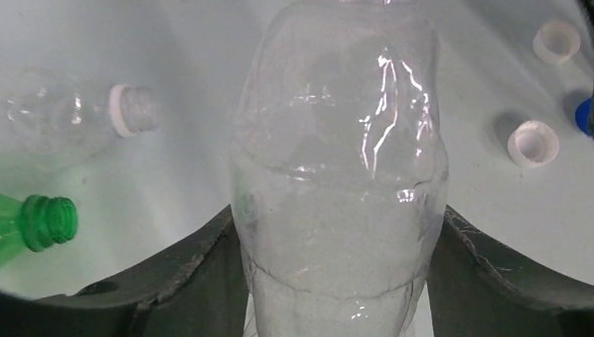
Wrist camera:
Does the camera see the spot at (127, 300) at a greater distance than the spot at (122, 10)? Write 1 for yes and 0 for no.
0
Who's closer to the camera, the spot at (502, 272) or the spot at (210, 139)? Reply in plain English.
It looks like the spot at (502, 272) is nearer.
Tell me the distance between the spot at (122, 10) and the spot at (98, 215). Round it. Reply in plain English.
Roughly 15 cm.
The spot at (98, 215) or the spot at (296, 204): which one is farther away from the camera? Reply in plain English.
The spot at (98, 215) is further.
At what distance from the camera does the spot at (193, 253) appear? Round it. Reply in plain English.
The spot at (193, 253) sits about 10 cm away.
